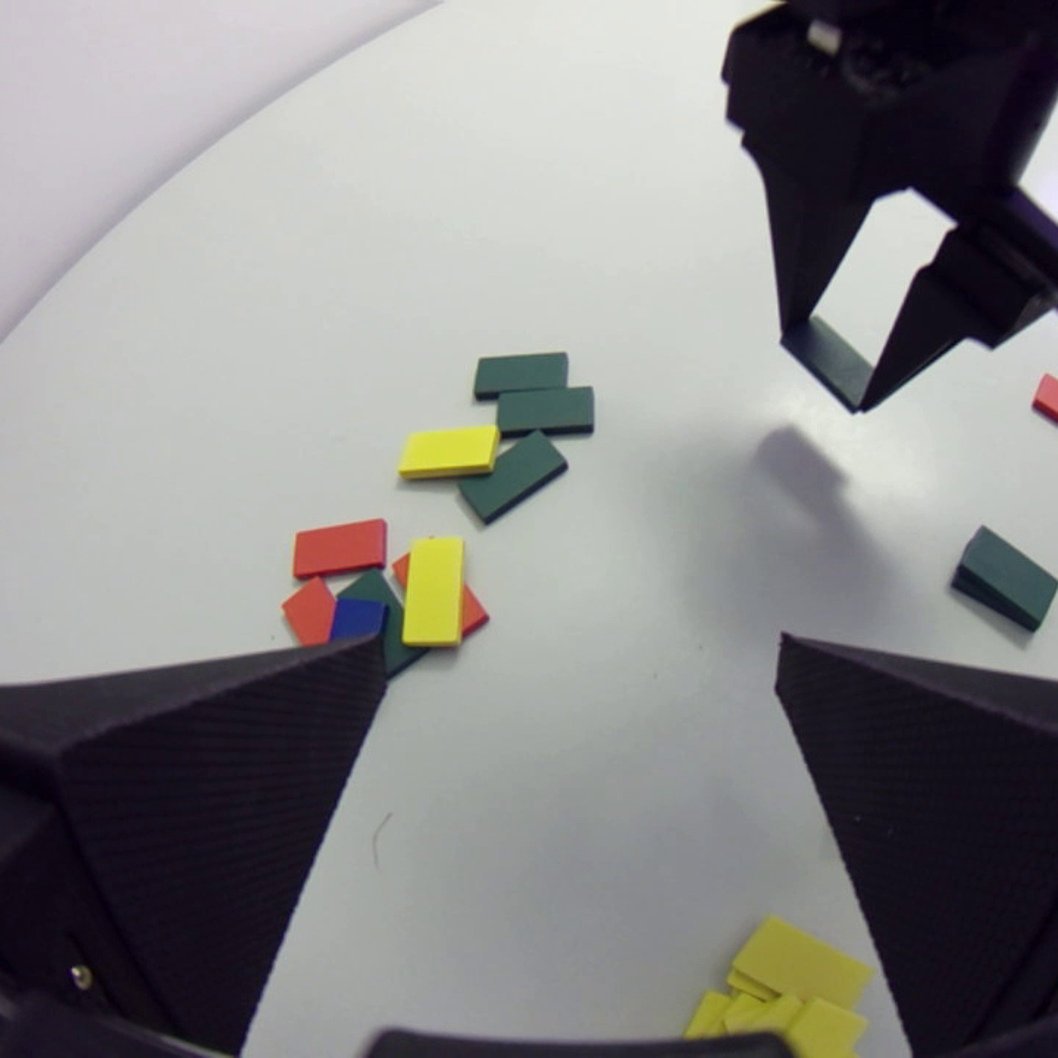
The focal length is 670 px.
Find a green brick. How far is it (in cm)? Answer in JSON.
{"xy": [504, 372], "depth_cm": 30.1}
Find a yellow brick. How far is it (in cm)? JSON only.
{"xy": [445, 453], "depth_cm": 27.7}
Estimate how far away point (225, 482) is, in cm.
30.0
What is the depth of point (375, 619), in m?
0.240
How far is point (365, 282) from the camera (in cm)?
35.9
